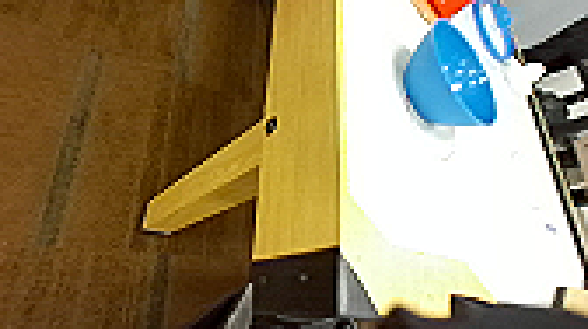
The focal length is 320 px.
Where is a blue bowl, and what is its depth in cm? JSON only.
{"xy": [446, 82], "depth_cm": 37.4}
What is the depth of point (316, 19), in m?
0.40
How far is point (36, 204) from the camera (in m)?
0.78
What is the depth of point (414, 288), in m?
0.33
